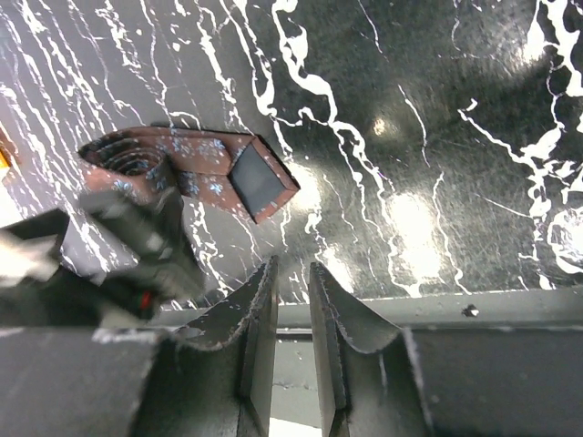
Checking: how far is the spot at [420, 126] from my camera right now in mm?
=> 221 millimeters
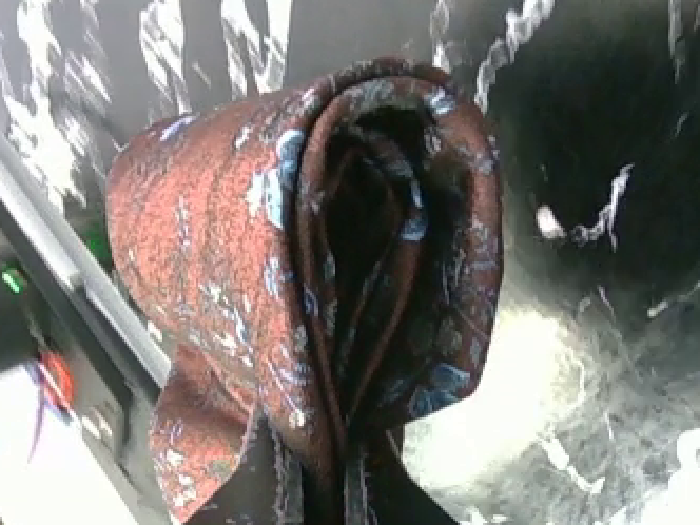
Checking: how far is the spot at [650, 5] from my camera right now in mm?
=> 139 millimeters
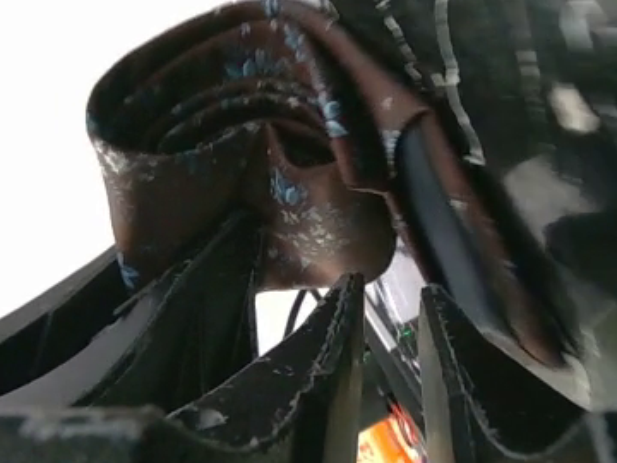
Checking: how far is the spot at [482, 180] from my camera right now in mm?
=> 128 millimeters
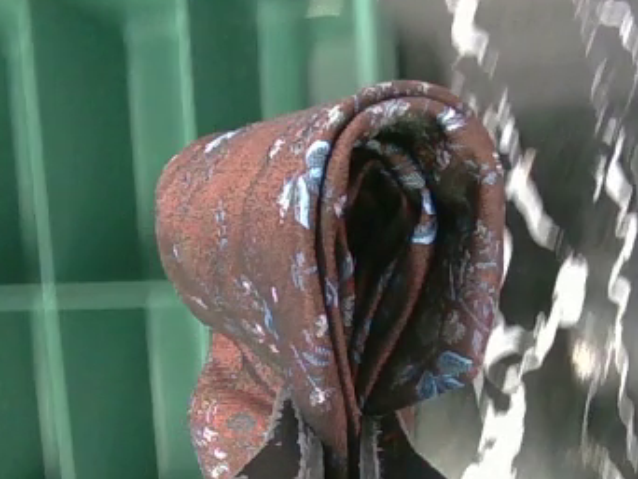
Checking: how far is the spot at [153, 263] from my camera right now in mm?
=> 318 millimeters
